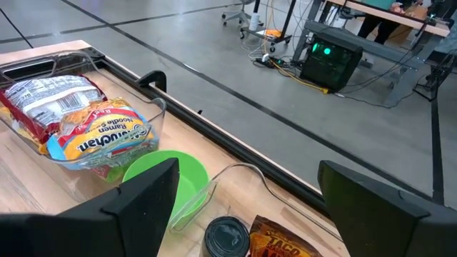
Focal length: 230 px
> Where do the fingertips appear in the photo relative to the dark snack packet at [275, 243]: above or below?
Above.
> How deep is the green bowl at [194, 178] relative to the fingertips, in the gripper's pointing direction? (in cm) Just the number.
22.7
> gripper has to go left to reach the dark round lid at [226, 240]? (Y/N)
Y.
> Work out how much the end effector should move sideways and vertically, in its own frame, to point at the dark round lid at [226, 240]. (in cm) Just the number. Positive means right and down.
-1.3, 12.0
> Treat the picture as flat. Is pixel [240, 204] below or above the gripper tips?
Below.
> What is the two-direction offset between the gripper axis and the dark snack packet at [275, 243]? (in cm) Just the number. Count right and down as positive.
4.0, 14.9
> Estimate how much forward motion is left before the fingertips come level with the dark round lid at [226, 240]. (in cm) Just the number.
7.2
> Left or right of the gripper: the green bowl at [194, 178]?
left
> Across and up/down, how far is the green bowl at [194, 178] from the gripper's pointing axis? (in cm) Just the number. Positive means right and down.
-6.6, 15.0
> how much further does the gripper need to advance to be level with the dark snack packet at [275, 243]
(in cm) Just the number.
9.6
